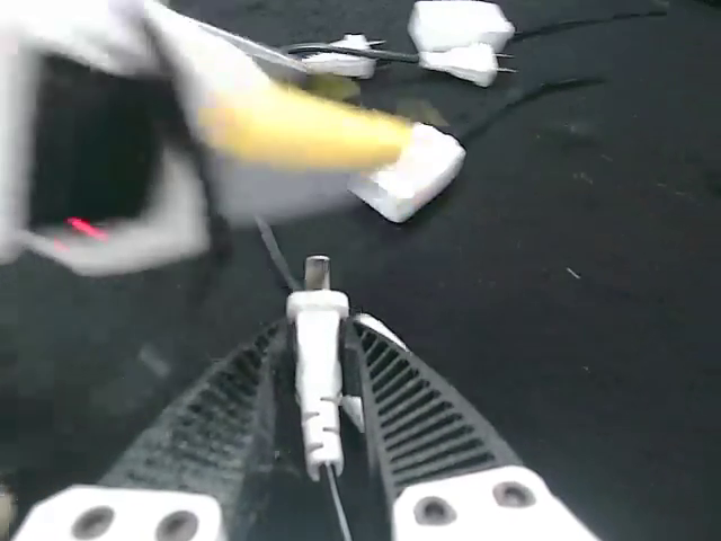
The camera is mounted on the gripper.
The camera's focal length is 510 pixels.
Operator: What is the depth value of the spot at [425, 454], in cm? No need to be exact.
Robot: around 8 cm
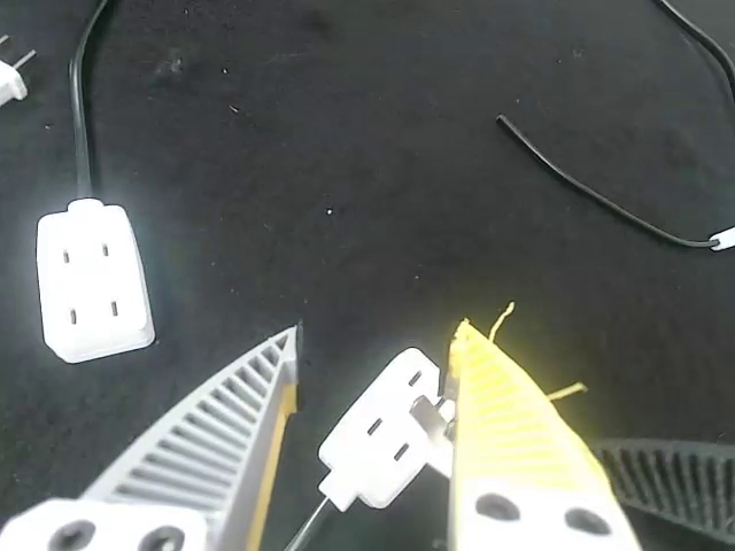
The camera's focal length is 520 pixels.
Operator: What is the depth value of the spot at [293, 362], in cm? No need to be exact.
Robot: around 11 cm
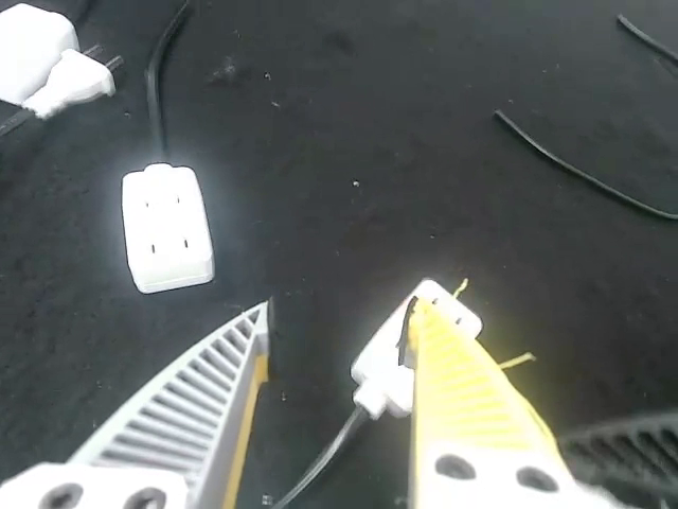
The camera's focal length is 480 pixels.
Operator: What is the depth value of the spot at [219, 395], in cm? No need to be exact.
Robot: around 9 cm
